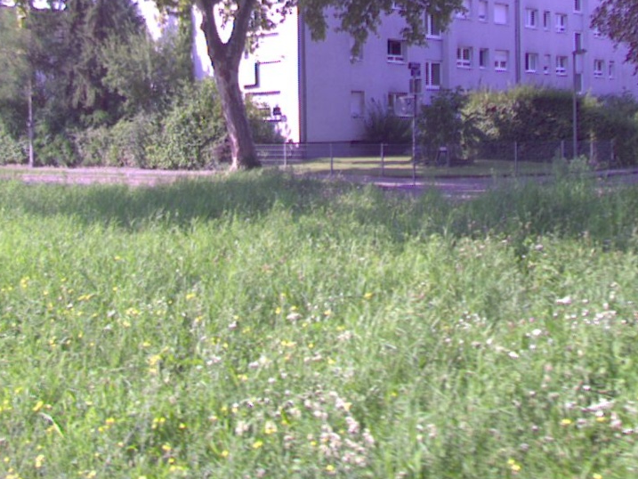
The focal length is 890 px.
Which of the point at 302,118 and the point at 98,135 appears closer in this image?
the point at 302,118

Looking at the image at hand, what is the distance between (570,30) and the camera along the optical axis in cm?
5898

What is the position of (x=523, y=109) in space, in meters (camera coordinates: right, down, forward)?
(8.92, -5.51, 38.25)

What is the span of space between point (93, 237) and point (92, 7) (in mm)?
39180

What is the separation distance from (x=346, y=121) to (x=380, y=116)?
2525 mm

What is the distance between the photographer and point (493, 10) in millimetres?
52509

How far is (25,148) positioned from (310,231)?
4389 cm

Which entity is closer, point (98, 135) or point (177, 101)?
point (177, 101)

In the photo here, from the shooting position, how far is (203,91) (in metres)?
38.1

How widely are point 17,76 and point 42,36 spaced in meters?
2.44

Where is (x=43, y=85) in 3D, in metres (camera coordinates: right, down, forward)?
(-14.88, -8.08, 47.45)

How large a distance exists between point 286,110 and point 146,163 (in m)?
6.94

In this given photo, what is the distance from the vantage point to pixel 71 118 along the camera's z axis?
153 ft

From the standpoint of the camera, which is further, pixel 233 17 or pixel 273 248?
pixel 233 17

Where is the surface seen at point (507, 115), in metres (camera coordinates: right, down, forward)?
(8.33, -5.32, 38.79)

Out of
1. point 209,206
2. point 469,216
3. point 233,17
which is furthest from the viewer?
point 233,17

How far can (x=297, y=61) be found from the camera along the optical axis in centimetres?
4101

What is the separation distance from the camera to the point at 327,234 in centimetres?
718

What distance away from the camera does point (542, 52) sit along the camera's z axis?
2220 inches

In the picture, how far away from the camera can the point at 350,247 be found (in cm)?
709

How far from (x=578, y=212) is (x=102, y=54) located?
39.1 metres

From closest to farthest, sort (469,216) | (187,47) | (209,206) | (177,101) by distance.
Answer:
1. (469,216)
2. (209,206)
3. (177,101)
4. (187,47)

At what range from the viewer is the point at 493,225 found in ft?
25.5
